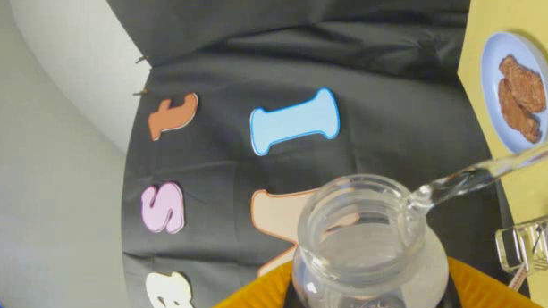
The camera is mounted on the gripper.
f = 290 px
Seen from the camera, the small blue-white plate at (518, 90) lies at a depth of 11.0 inches.
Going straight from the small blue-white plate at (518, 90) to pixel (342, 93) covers 21.8 inches.
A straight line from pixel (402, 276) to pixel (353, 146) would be 26.1 inches long.
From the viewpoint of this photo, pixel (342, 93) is 31.9 inches away.
